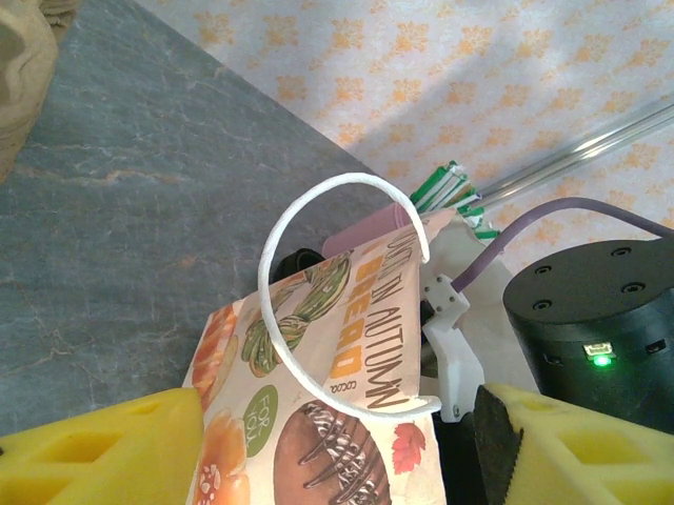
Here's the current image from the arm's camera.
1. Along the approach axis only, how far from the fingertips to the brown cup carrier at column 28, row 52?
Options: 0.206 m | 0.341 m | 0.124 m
0.206 m
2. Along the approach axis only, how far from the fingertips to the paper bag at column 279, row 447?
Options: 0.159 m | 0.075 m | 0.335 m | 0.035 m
0.075 m
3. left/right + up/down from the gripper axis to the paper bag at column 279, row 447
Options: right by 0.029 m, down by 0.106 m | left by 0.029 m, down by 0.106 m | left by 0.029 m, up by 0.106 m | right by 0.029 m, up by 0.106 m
left by 0.029 m, down by 0.106 m
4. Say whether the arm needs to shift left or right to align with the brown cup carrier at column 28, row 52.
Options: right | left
left
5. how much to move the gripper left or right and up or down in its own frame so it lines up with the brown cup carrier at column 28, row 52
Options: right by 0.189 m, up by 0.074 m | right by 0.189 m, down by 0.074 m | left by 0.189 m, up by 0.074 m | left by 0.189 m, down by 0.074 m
left by 0.189 m, up by 0.074 m
